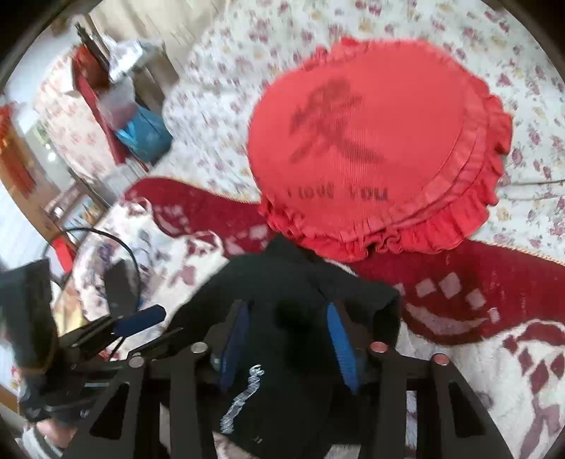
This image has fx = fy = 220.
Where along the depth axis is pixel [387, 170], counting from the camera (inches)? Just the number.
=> 8.0
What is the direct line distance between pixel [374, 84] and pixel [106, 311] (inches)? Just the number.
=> 24.4
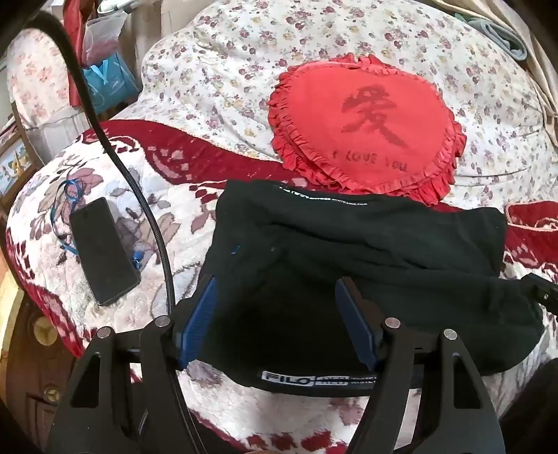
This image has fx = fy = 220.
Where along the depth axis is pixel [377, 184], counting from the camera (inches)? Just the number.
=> 12.7
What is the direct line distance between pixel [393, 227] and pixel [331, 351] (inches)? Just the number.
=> 6.3
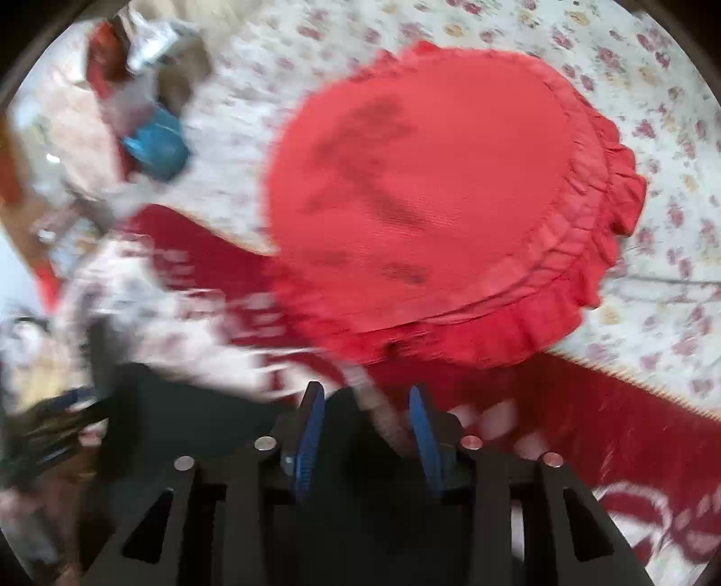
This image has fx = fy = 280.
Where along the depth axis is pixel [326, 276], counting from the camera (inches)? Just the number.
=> 9.9
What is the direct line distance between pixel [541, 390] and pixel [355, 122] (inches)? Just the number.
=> 10.7
